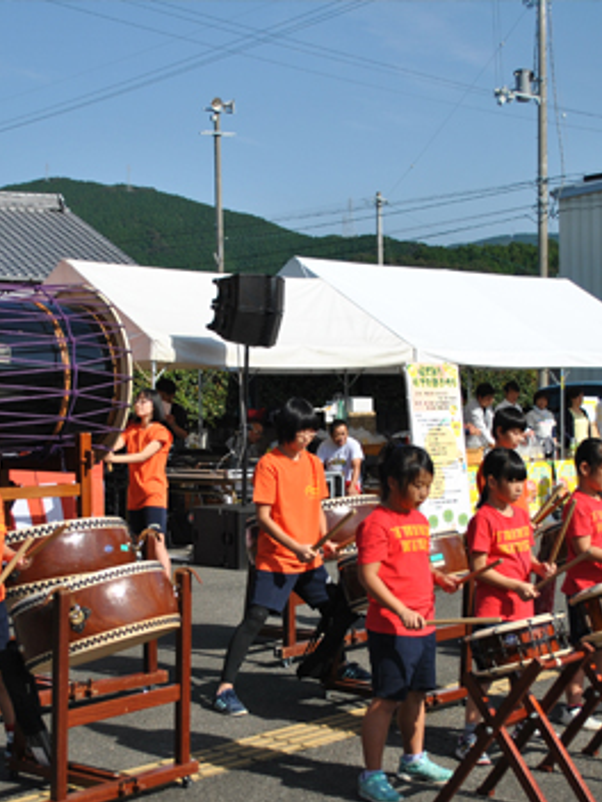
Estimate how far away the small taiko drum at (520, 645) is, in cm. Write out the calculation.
Edge pixels: (472, 658), (563, 633)
True size ≈ 36.7 cm
Apparent size = sqrt((563 - 472)^2 + (658 - 633)^2) = 94 px
Focal length ≈ 1140 px
Depth = focal length * true size / apparent size = 1140 * 36.7 / 94 = 445.1 cm
